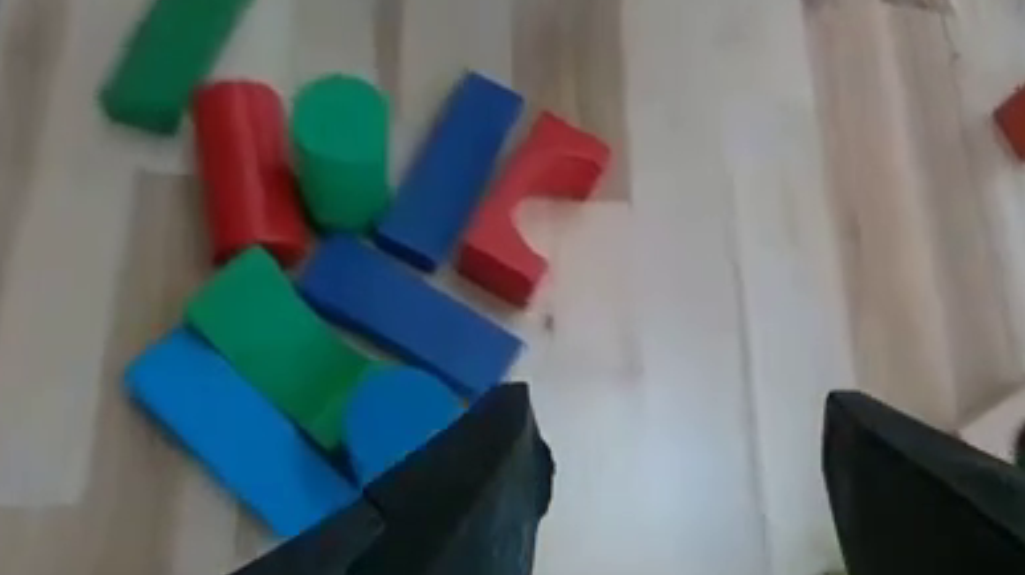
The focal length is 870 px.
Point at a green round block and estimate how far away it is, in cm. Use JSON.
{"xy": [340, 112], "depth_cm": 25.5}
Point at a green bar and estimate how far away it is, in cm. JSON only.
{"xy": [181, 35], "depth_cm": 29.9}
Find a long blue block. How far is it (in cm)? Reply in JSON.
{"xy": [440, 194], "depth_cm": 30.4}
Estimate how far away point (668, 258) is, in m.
0.334
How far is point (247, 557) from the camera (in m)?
0.261
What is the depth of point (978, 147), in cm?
39.4
